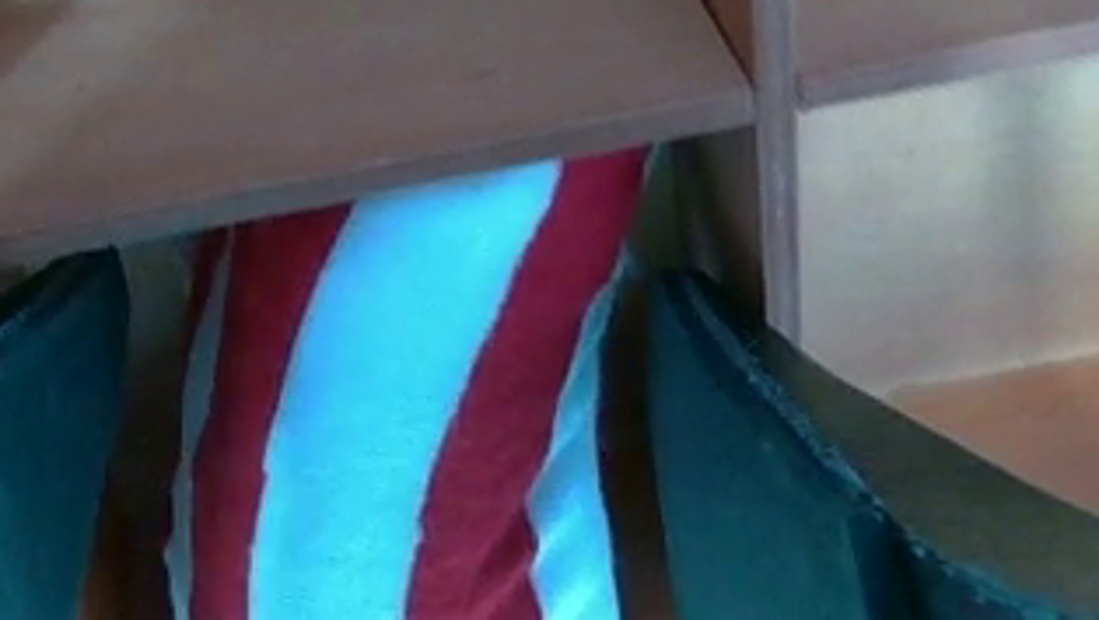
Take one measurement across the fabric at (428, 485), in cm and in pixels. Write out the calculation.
Real span ≈ 4.6 cm
Edges: (176, 485), (600, 485)
Span in the image = 600 − 176 = 424 px
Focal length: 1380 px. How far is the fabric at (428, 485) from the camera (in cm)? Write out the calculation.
Depth = focal length × real span / span in the image = 1380 × 4.6 / 424 = 15.0 cm
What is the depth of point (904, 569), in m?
0.072
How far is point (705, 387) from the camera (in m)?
0.119
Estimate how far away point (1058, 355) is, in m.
0.193
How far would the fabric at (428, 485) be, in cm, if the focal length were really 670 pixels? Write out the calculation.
Depth = focal length × real span / span in the image = 670 × 4.6 / 424 = 7.3 cm
